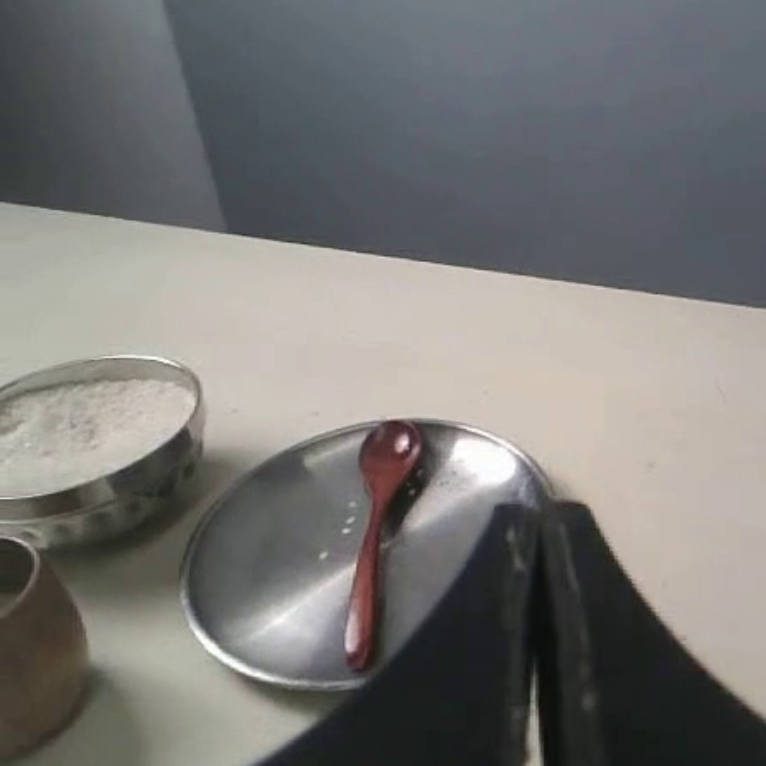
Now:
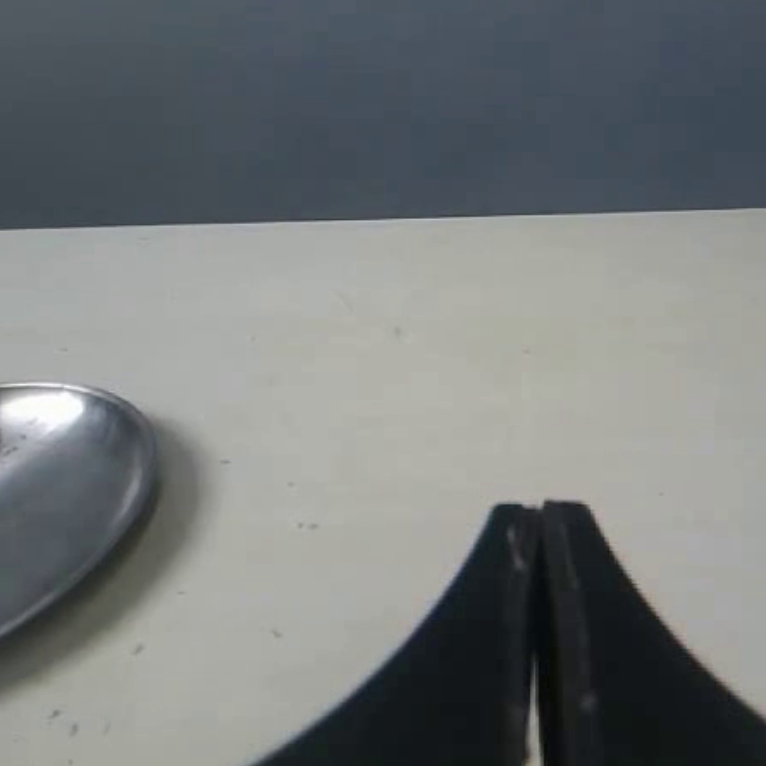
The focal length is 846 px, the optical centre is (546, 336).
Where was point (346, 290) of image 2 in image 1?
[726, 383]
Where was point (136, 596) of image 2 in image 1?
hidden
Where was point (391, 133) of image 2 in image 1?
out of view
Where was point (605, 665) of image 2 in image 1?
on the gripper
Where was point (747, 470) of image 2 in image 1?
out of view
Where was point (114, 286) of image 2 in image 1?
[527, 338]
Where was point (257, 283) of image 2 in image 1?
[645, 359]
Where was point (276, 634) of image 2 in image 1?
hidden
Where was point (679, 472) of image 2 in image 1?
out of view
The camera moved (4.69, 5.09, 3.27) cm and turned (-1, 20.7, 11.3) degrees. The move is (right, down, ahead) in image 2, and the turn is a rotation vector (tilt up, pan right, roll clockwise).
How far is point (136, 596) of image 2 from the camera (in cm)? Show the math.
In image 1: hidden, so can't triangulate
Depth ~ 35.5 cm
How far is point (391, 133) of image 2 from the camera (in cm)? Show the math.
In image 1: out of view, so can't triangulate
Depth ~ 85.0 cm
